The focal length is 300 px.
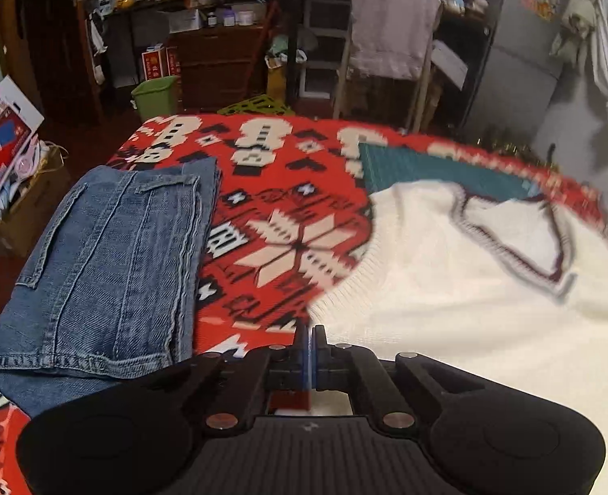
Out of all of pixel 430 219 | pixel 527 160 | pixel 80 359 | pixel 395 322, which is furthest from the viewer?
pixel 527 160

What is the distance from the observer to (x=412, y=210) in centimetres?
26.0

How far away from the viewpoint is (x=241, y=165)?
0.322m

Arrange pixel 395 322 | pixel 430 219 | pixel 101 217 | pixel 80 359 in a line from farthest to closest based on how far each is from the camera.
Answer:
pixel 430 219 > pixel 101 217 > pixel 395 322 > pixel 80 359

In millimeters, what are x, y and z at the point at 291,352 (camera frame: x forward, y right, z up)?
(111, -5, -40)

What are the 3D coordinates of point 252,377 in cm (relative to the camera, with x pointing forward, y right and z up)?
(8.0, -1.5, -3.7)

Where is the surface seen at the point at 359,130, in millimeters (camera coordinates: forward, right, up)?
(399, 77, 165)

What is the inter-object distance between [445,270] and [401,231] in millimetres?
50

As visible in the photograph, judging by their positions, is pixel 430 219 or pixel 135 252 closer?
pixel 135 252

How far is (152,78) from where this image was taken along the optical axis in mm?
1473

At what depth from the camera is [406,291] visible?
0.692ft

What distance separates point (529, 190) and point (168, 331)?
0.480 meters

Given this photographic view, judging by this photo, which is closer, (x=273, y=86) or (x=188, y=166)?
(x=188, y=166)

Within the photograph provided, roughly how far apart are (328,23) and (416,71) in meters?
0.791

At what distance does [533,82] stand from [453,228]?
1.621m

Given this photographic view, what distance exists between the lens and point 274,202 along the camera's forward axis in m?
0.283

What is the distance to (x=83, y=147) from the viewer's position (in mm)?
1320

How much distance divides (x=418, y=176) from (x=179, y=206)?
263 millimetres

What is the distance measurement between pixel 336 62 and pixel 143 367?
1816 mm

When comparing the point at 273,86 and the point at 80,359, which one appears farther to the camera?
the point at 273,86

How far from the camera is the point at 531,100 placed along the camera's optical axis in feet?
3.825

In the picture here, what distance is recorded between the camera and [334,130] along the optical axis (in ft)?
1.285

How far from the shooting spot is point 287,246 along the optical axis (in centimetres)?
24.9
